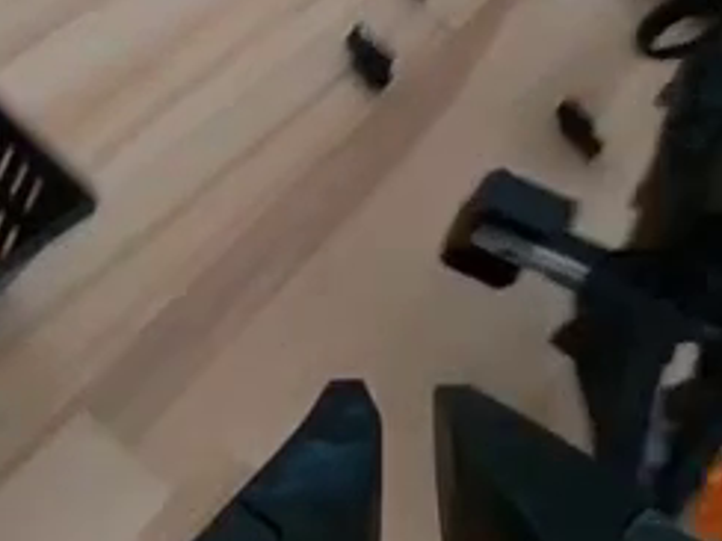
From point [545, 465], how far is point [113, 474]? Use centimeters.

25 cm

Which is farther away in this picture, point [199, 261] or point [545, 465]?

Point [199, 261]

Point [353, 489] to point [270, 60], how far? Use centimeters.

39 cm

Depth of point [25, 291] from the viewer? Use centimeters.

33 cm

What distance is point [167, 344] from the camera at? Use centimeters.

34 cm

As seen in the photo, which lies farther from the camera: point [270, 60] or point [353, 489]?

Point [270, 60]

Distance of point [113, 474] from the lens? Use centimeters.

31 cm

